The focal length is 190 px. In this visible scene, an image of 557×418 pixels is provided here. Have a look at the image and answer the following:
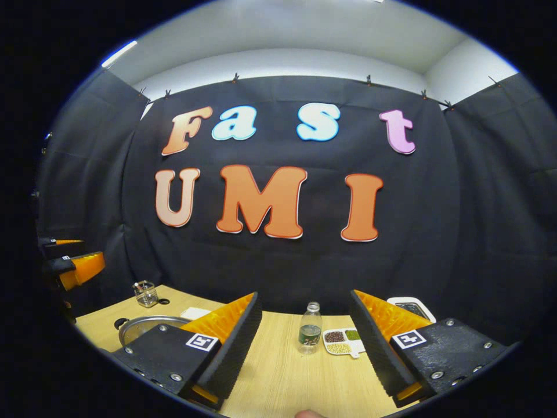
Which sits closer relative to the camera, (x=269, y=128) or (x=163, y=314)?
(x=163, y=314)

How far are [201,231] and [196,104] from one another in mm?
720

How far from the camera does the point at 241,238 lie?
0.739 m

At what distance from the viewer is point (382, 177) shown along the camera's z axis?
70.2 cm

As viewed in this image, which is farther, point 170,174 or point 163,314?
point 170,174

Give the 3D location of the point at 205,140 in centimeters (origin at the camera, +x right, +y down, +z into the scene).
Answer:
(-33.7, -34.3, 74.1)

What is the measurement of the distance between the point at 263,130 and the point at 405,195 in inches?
27.76

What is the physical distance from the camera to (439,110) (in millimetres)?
648

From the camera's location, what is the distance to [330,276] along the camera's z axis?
0.706 m

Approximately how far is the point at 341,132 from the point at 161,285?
1.163 metres

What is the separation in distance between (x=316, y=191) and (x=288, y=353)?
2.164 ft

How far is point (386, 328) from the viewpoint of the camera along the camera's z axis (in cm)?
6.7

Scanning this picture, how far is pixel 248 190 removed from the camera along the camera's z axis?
2.415ft

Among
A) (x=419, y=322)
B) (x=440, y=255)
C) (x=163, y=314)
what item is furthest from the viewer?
(x=440, y=255)

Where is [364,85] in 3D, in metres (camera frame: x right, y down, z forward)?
(0.441, -0.784, 0.731)

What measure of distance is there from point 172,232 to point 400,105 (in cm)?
136.1

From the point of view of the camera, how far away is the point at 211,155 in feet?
2.404

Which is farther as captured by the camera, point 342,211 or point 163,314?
point 342,211

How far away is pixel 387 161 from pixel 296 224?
0.517m

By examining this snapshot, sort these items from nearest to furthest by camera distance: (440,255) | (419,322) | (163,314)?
1. (419,322)
2. (163,314)
3. (440,255)

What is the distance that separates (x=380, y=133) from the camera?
707mm

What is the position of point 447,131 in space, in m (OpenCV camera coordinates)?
(0.942, -0.529, 0.644)

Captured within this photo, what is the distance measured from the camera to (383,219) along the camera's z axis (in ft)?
2.275
